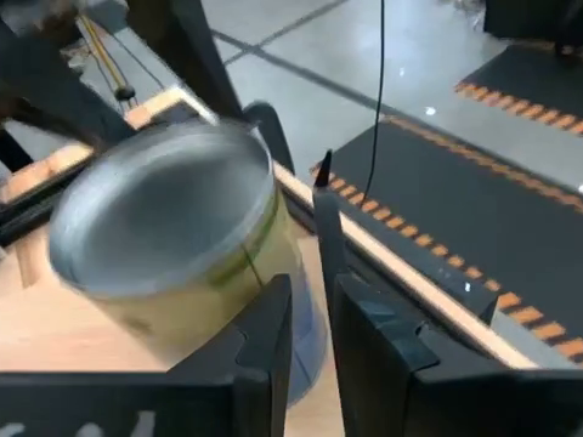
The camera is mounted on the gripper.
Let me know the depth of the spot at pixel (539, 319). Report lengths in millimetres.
about 1108 millimetres
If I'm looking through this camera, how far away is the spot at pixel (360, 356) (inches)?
about 3.5 inches
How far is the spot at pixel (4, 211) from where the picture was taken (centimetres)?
about 52.6 centimetres
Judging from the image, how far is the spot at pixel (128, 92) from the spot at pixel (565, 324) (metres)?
about 1.377 metres
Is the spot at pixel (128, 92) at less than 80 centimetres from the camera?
nope
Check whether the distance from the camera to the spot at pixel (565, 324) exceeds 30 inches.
yep
